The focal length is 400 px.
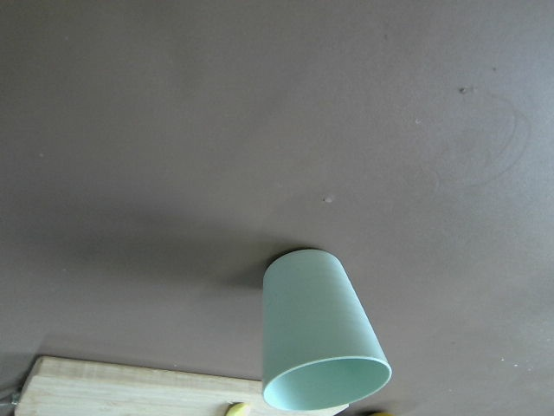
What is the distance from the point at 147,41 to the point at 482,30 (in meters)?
0.149

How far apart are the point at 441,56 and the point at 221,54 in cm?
10.3

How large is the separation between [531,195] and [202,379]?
0.317m

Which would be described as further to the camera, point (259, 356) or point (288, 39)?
point (259, 356)

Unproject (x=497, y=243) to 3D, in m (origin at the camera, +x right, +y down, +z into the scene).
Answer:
(0.167, 0.028, 0.304)

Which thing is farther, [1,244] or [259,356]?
[259,356]

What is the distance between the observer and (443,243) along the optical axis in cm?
29.4

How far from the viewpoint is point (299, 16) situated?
0.549 ft

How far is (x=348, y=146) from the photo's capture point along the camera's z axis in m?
0.219

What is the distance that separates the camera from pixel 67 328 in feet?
0.986

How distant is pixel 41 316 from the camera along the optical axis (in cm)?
28.5

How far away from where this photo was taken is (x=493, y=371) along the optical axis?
0.497m

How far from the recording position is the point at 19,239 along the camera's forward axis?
23.1 centimetres

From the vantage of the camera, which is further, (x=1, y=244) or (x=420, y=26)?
(x=1, y=244)

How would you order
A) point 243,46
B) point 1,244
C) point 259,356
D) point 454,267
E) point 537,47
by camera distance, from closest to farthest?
point 243,46
point 537,47
point 1,244
point 454,267
point 259,356

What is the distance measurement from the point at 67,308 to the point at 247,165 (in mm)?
175

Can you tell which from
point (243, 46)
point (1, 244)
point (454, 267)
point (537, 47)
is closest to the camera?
point (243, 46)

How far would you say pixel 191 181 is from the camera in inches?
8.66

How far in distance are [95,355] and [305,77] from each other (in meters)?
0.288

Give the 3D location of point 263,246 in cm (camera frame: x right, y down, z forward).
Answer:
(-1.0, 2.7, 26.8)

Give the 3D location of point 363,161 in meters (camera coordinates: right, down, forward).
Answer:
(0.048, -0.026, 0.228)

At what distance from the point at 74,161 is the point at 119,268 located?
87 mm

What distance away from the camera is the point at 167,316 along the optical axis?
1.012 feet
